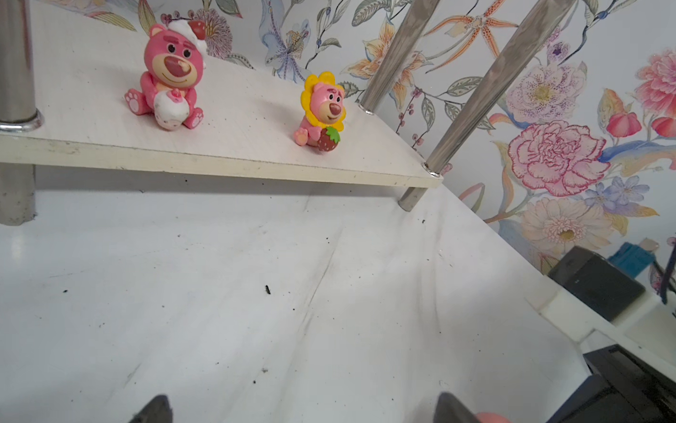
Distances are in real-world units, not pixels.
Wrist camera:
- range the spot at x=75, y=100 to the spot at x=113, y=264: 4 inches
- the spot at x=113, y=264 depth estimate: 8 inches
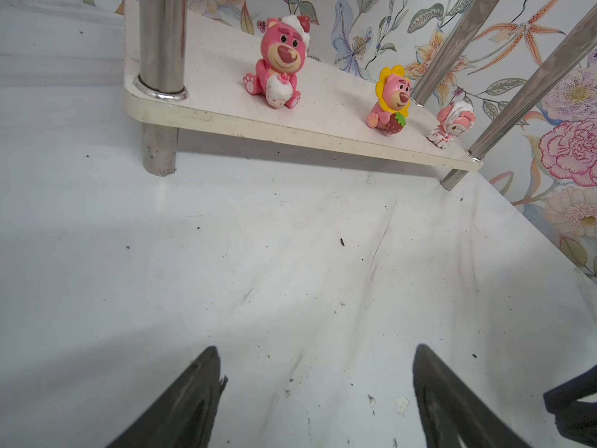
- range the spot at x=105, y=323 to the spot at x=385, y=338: 7 inches
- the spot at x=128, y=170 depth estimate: 8 inches
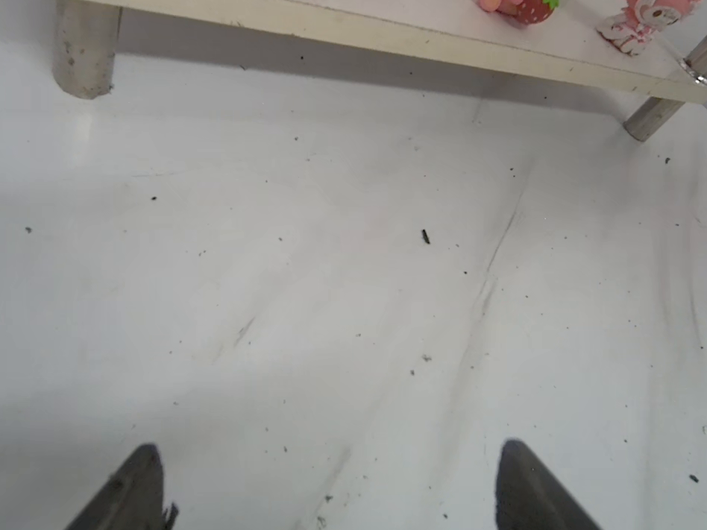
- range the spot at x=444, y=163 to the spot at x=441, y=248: 3 inches
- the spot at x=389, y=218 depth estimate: 10 inches
